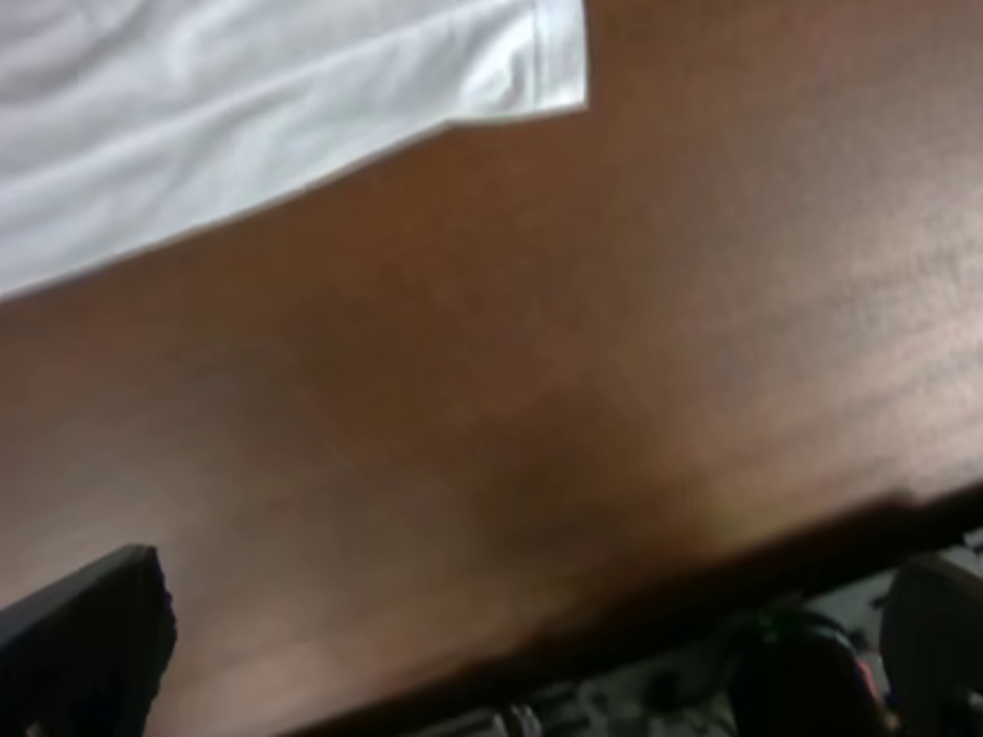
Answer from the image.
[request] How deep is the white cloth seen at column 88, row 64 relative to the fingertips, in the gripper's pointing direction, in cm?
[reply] Still 24.6cm.
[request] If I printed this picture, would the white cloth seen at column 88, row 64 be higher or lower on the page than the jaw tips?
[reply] In the picture, the white cloth seen at column 88, row 64 appears higher than the jaw tips.
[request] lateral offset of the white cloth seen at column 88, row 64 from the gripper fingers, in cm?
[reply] Should be 17.7cm to the left.
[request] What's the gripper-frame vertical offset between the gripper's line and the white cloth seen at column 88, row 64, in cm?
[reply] Jog 3.3cm up.
